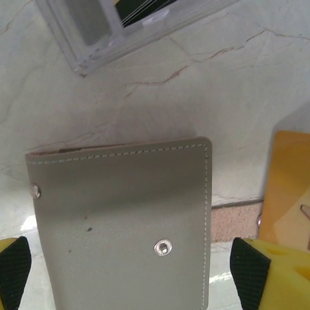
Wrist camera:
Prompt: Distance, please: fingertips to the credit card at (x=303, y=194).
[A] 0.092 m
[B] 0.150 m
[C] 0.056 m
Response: [A] 0.092 m

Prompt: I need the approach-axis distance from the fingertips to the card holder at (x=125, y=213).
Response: 0.026 m

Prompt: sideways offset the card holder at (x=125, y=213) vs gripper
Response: left by 0.002 m

